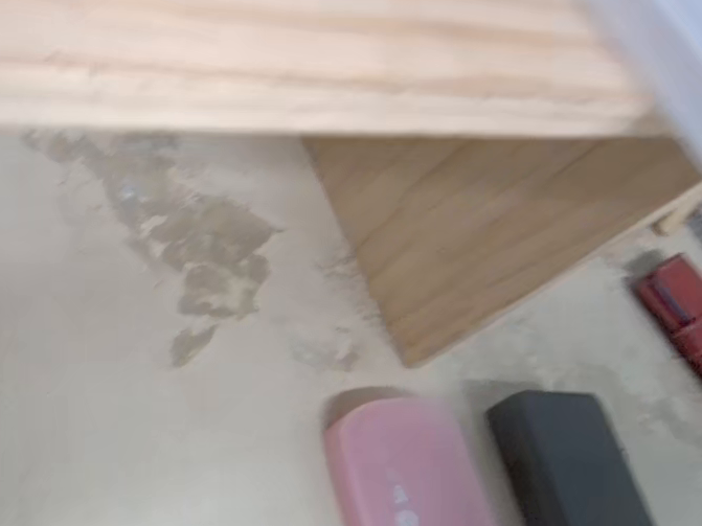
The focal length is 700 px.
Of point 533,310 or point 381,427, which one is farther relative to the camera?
point 533,310

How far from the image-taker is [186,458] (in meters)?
0.318

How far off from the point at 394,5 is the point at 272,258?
248 millimetres

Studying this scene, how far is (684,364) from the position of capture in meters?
0.598

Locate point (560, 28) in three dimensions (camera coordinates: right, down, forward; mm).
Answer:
(55, -62, 220)

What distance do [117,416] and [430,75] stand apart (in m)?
0.213

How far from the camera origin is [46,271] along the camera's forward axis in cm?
32.0

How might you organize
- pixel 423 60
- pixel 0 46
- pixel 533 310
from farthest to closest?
pixel 533 310 → pixel 423 60 → pixel 0 46

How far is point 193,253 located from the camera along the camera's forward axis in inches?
14.93

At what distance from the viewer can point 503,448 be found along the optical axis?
43.9 cm

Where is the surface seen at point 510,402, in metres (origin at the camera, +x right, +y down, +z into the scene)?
(0.082, 0.073, 0.444)

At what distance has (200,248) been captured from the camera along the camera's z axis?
0.384 metres

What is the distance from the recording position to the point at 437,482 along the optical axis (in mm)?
376

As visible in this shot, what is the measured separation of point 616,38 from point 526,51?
0.048 meters

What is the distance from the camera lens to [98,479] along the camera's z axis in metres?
0.287

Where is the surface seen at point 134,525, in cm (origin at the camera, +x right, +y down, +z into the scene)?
(-9.2, 10.4, 28.8)

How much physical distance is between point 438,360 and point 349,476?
0.118 m

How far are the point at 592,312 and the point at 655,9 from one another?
1.192ft

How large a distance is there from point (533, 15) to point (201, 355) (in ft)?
0.700

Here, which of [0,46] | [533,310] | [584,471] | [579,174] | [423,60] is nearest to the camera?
[0,46]

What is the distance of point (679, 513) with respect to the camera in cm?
50.6

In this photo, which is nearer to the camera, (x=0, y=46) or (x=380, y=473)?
(x=0, y=46)
